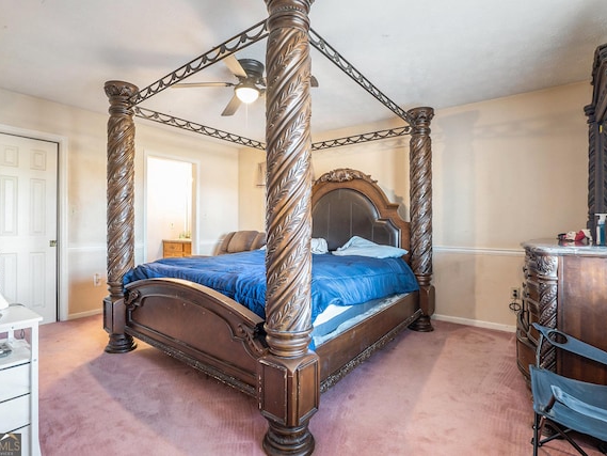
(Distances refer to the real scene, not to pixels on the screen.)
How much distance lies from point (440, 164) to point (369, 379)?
2698 millimetres

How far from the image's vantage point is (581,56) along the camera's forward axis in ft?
8.82

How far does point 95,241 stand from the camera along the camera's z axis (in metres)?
3.99

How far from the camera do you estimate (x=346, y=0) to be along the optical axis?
1990 millimetres

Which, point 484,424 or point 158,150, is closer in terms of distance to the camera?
point 484,424

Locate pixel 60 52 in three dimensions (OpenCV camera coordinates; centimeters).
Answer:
(-201, -144, 254)

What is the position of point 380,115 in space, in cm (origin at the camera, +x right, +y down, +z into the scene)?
(99, -146, 414)

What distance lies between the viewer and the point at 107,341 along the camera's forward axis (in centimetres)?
307

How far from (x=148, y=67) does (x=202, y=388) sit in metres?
2.74

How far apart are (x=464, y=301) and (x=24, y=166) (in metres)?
5.26

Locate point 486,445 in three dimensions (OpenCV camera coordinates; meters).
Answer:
(0.97, 1.15, 1.71)

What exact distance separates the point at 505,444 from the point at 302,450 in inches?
42.8

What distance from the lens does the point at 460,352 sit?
2.93 m

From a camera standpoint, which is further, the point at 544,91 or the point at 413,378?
the point at 544,91

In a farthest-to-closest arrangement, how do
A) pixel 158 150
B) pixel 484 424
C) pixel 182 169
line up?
pixel 182 169, pixel 158 150, pixel 484 424

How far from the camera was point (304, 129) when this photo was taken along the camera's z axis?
5.16 feet

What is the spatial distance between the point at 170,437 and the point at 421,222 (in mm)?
2951

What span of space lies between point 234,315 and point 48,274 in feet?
10.1

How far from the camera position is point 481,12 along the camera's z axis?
2116 mm

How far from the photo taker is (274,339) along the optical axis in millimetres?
1590

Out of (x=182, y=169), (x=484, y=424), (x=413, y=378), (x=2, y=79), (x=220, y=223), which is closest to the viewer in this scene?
(x=484, y=424)

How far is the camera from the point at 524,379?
2.39 m

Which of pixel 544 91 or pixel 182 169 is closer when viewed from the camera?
pixel 544 91
